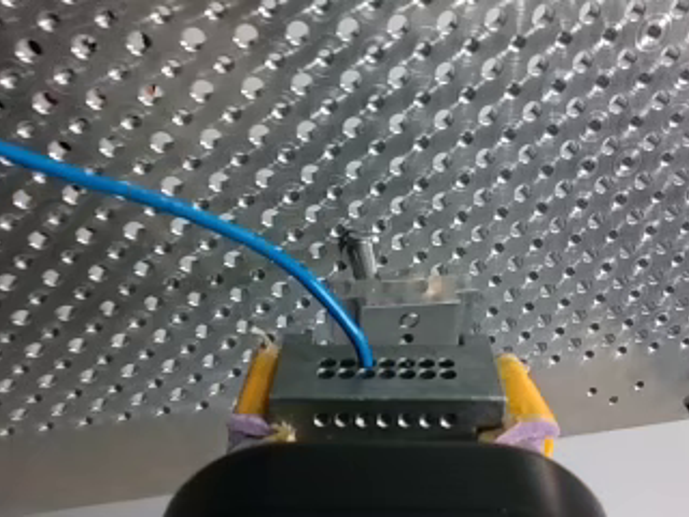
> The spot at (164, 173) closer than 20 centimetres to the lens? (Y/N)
N
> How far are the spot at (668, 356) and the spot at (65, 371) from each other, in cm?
32.4 centimetres
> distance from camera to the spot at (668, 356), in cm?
36.1 centimetres
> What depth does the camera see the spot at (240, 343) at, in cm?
32.4 centimetres
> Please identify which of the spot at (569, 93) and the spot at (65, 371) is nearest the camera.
The spot at (569, 93)
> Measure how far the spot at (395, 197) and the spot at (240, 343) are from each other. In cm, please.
10.7 centimetres
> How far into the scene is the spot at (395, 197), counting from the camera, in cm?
29.4 centimetres
